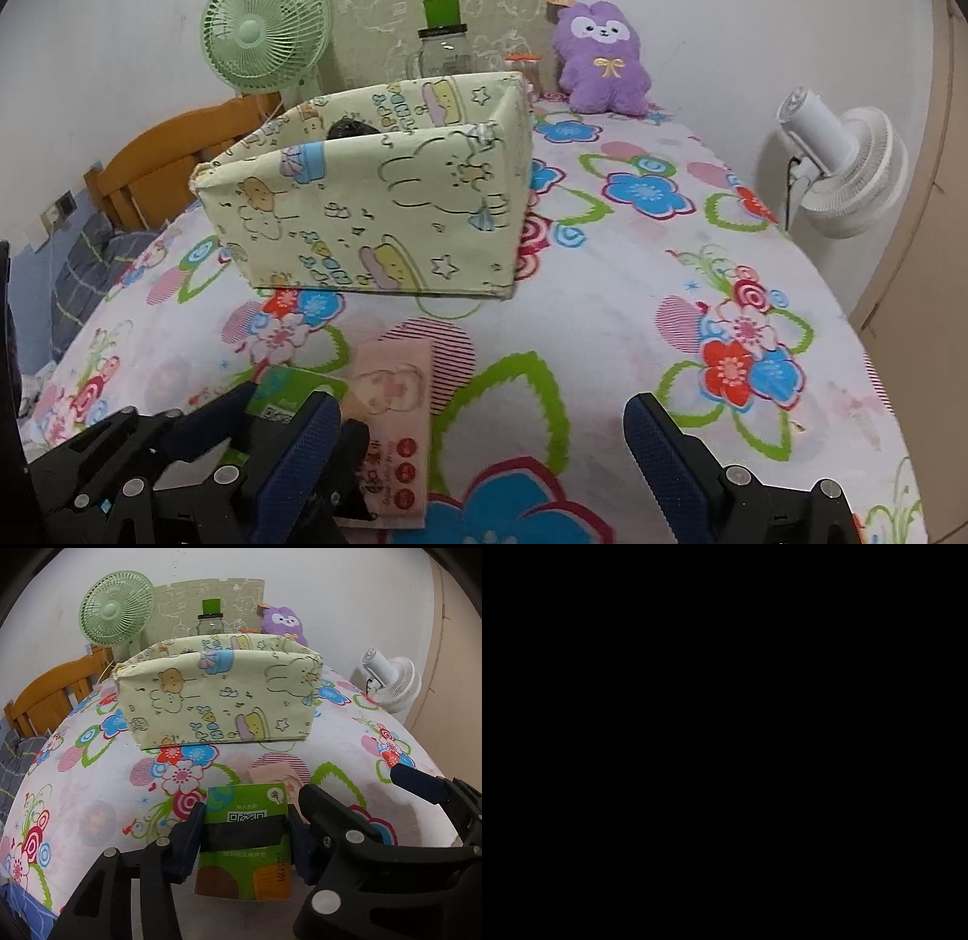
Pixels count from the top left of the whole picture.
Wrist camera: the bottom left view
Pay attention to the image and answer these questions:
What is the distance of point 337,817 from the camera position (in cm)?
6.9

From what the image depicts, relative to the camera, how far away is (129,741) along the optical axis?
20.5 centimetres

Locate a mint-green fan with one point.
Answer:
(116,609)

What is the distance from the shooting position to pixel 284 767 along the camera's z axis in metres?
0.166

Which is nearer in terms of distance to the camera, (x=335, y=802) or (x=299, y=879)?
(x=335, y=802)

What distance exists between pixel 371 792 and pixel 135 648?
62.7cm

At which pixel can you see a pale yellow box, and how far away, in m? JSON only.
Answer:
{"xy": [217, 695], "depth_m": 0.154}

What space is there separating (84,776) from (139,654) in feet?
0.526

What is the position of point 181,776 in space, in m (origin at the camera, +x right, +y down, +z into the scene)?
(-0.057, 0.016, 0.166)

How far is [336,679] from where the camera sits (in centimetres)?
38.6

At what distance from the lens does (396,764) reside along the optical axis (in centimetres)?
11.8

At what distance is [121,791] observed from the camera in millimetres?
151

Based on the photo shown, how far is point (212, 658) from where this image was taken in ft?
0.418

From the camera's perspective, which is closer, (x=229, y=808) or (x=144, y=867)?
(x=144, y=867)

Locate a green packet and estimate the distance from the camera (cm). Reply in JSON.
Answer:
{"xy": [245, 837], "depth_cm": 9.7}

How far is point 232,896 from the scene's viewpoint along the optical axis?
0.251 ft

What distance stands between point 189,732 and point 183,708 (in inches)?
1.10

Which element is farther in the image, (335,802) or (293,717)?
(293,717)

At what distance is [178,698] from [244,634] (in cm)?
17.3

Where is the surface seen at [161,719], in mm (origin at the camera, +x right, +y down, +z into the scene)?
(-77, -37, 161)
